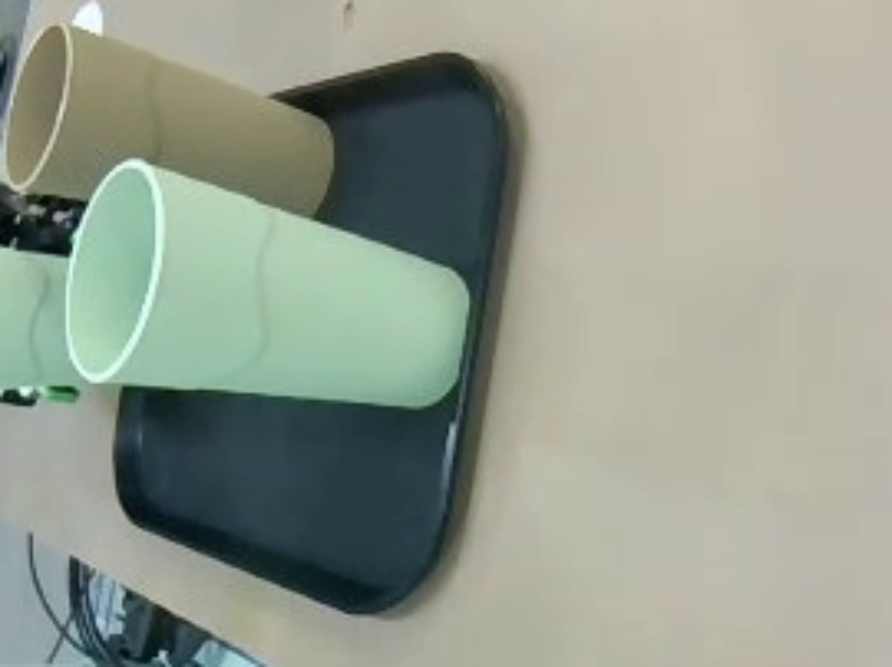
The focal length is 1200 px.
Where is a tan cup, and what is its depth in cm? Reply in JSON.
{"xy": [100, 100], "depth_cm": 53.2}
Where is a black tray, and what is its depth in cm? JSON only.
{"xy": [328, 496], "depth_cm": 59.3}
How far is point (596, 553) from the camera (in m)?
0.445
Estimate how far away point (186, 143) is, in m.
0.561
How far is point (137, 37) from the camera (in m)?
0.876
